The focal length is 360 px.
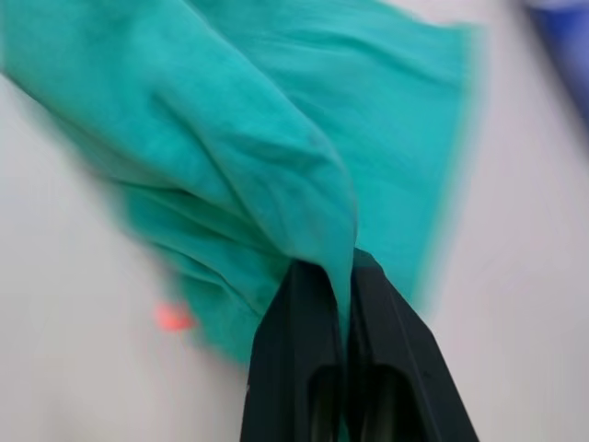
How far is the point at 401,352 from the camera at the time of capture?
0.202 feet

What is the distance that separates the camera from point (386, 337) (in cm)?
6.3

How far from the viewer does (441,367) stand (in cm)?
6.2

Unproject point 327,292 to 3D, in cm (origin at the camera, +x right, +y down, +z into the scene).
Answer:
(0.7, 1.4, 6.9)

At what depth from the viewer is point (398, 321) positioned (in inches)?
2.59

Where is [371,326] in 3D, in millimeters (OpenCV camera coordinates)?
(14, 19, 64)

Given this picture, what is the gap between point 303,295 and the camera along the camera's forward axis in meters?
0.07

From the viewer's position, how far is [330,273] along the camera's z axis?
71 mm

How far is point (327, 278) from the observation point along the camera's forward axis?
0.233 ft

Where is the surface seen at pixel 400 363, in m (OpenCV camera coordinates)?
(0.018, 0.024, 0.060)

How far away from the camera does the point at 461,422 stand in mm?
56

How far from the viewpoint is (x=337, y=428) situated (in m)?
0.06
